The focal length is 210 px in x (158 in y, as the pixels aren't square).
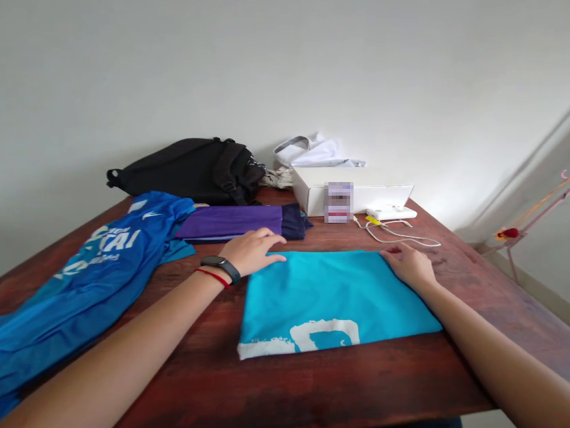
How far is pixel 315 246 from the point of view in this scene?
1.649 ft

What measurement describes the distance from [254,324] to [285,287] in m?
0.09

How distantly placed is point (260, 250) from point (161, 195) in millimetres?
423

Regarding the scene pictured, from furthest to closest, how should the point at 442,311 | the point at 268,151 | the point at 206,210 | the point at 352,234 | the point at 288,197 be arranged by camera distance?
1. the point at 268,151
2. the point at 288,197
3. the point at 206,210
4. the point at 352,234
5. the point at 442,311

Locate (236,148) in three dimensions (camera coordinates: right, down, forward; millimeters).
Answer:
(-176, -327, 856)

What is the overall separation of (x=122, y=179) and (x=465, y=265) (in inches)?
38.49

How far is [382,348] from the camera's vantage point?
11.03 inches

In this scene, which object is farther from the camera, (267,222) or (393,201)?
(393,201)

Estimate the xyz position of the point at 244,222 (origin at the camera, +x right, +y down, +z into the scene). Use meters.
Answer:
(-0.099, 0.028, 0.553)

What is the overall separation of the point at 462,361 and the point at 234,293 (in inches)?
15.24

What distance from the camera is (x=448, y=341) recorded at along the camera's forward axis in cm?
28.1

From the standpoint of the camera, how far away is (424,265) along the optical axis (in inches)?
14.29

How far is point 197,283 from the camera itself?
308mm

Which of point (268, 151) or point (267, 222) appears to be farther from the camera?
point (268, 151)

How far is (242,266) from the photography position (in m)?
0.34

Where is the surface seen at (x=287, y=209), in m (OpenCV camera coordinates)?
(0.013, -0.018, 0.631)

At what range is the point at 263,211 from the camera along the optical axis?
0.60 metres

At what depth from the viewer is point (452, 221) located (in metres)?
1.28

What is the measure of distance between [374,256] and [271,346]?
0.29 m

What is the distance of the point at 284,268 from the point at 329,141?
0.74 metres

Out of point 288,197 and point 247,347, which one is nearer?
point 247,347

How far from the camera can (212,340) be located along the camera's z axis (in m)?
0.32

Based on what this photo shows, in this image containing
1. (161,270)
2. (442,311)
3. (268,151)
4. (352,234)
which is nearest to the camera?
(442,311)
